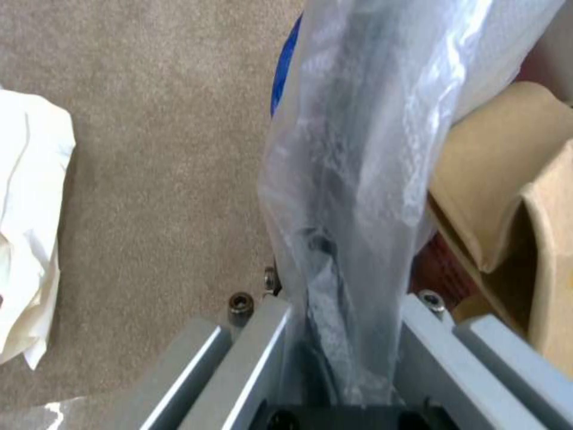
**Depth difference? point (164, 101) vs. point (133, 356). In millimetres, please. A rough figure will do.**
67 millimetres

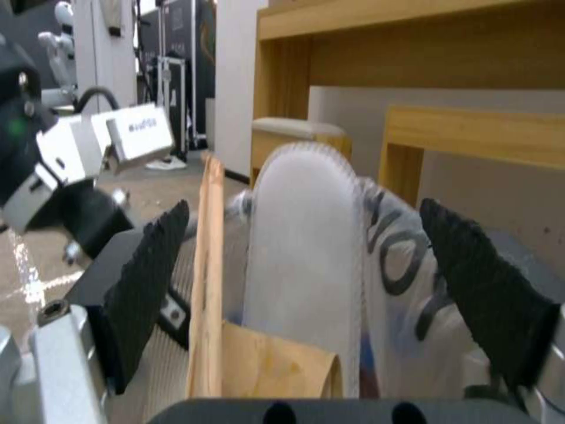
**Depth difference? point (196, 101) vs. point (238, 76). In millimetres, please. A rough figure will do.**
804 millimetres

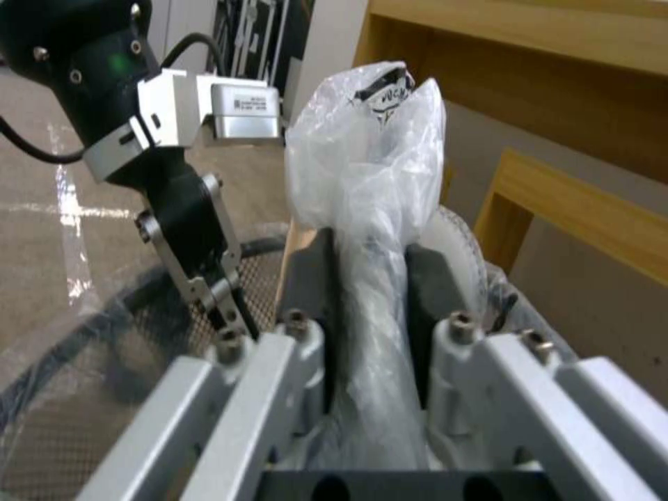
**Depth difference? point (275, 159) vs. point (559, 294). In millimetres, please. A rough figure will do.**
872 millimetres

